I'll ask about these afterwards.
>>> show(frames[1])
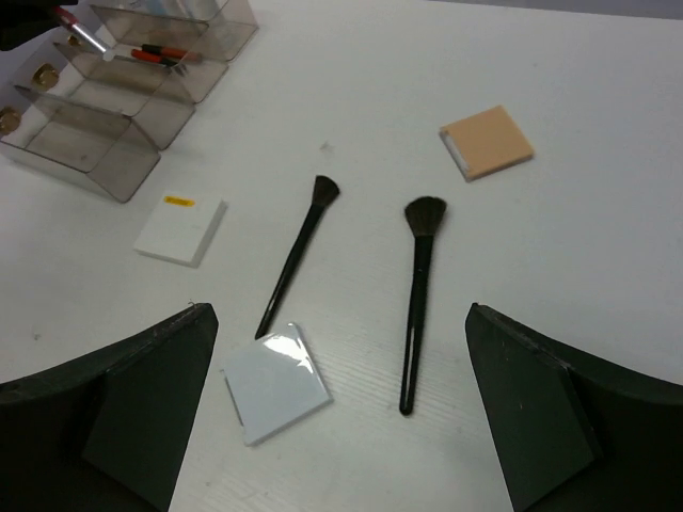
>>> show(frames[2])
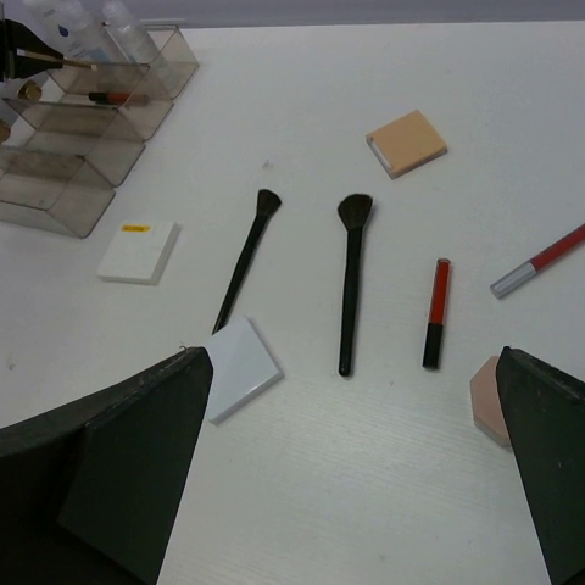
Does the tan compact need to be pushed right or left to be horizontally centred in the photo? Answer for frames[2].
left
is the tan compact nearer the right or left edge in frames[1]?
right
